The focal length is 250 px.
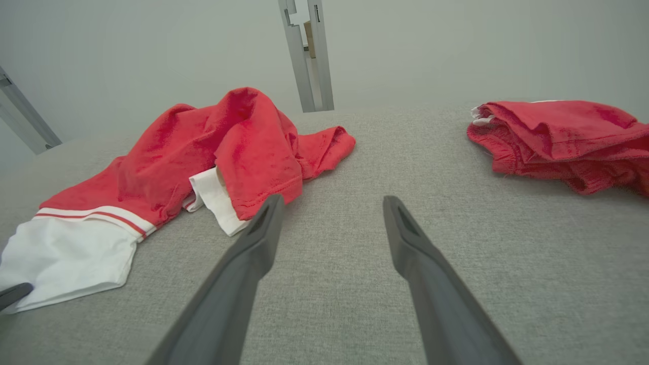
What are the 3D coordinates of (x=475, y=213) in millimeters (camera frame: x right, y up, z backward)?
(124, -26, -202)

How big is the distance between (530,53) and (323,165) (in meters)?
0.67

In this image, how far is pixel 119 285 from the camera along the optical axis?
19.6cm

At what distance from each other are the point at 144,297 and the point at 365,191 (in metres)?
0.20

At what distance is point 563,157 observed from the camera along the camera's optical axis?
175 mm

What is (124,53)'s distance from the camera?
0.69m

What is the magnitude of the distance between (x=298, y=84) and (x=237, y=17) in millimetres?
217

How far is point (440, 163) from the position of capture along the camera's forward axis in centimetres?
25.6

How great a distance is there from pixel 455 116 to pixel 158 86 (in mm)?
815

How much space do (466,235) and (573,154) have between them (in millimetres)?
96

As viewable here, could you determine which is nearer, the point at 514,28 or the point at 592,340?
the point at 592,340

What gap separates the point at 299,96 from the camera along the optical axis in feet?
2.37

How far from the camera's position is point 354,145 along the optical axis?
0.29 m

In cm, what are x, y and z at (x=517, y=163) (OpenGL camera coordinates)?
(17.1, 1.5, -21.5)

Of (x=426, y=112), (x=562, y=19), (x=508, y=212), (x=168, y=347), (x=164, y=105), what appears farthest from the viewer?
(x=164, y=105)

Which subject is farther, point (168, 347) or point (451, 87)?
point (451, 87)

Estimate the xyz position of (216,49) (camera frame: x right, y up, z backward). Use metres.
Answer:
(-0.286, 0.353, -0.662)

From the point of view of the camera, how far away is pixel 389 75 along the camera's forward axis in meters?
0.66

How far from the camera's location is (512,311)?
145 mm

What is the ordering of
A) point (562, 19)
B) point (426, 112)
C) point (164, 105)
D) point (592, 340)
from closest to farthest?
point (592, 340) < point (426, 112) < point (562, 19) < point (164, 105)

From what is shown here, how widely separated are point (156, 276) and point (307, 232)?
4.99 inches

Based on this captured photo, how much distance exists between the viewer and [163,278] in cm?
19.7

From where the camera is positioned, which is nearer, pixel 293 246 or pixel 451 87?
pixel 293 246
